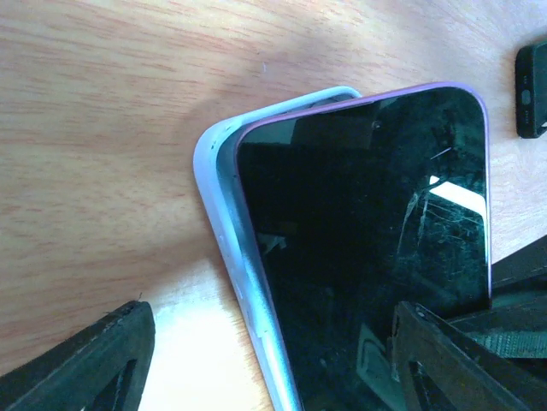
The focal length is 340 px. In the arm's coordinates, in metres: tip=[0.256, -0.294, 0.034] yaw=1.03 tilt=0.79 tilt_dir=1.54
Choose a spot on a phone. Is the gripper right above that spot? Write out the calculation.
Phone: at (361, 193)
Spot straight below the gripper: (243, 305)
Error right in the picture ≈ 0.021 m
Error up in the picture ≈ 0.036 m
Picture right, in the arm's axes = (cos(yaw), sin(yaw)) = (cos(1.03), sin(1.03)) = (0.515, 0.857)
Picture up, in the arm's axes = (-sin(yaw), cos(yaw)) = (-0.857, 0.515)
Move = error right × picture right + error up × picture up = 0.021 × (0.515, 0.857) + 0.036 × (-0.857, 0.515) = (-0.020, 0.037) m
New position = tip + move = (0.256, -0.294) + (-0.020, 0.037) = (0.236, -0.257) m
Length of the move = √((-0.020)² + 0.037²) = 0.042 m
Lined up (within 0.02 m)? 0.042 ≥ 0.02, so no
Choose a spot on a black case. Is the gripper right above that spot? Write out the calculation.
Black case: at (531, 64)
Spot straight below the gripper: (243, 305)
Error right in the picture ≈ 0.267 m
Error up in the picture ≈ 0.124 m
Picture right, in the arm's axes = (cos(yaw), sin(yaw)) = (cos(1.03), sin(1.03)) = (0.515, 0.857)
Picture up, in the arm's axes = (-sin(yaw), cos(yaw)) = (-0.857, 0.515)
Move = error right × picture right + error up × picture up = 0.267 × (0.515, 0.857) + 0.124 × (-0.857, 0.515) = (0.031, 0.293) m
New position = tip + move = (0.256, -0.294) + (0.031, 0.293) = (0.287, -0.001) m
Length of the move = √(0.031² + 0.293²) = 0.295 m
Lined up (within 0.02 m)? 0.295 ≥ 0.02, so no
